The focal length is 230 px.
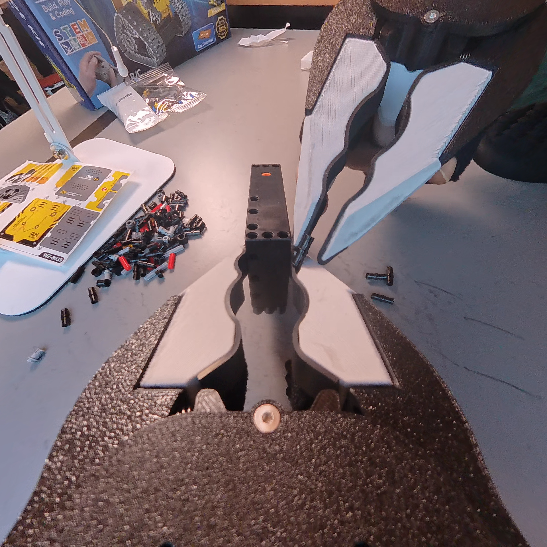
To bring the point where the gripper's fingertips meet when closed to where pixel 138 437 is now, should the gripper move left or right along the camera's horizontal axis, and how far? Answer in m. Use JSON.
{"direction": "left", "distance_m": 0.029}

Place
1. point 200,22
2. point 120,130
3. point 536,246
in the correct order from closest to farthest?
point 536,246
point 120,130
point 200,22

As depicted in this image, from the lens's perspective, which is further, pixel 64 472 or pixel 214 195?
pixel 214 195

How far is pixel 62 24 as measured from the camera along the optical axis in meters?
0.296

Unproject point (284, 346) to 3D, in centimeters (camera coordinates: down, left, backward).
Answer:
(5.4, -0.8, -17.2)

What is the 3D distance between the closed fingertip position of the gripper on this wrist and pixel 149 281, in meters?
0.127

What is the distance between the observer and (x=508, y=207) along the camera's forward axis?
21.5 centimetres

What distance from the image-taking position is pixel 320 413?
0.174ft

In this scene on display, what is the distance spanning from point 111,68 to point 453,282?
21.20 inches

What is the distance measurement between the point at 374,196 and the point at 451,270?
139 mm

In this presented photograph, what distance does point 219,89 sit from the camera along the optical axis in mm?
371

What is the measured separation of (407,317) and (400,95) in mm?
143

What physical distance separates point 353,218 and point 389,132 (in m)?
0.079

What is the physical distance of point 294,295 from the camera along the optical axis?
0.117 m

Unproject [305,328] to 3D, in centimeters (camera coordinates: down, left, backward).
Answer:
(1.9, -1.1, -8.0)

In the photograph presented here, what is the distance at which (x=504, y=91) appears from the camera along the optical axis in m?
0.092

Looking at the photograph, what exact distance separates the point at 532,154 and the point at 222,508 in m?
0.349

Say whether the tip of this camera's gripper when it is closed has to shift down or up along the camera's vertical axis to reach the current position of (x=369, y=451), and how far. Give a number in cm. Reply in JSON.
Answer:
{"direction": "down", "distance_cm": 5.1}

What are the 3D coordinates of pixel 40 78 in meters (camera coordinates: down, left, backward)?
(-1.291, 1.539, -1.517)

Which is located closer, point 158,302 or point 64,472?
point 64,472

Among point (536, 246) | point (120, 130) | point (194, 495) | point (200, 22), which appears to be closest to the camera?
point (194, 495)

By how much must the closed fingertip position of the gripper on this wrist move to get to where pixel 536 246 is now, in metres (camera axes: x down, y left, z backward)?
(-0.009, -0.222, -0.041)

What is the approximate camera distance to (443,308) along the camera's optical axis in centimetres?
17.5

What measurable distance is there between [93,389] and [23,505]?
0.167 meters

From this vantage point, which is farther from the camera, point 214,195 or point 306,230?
point 214,195

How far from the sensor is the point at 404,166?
0.324ft

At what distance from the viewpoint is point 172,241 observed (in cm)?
22.0
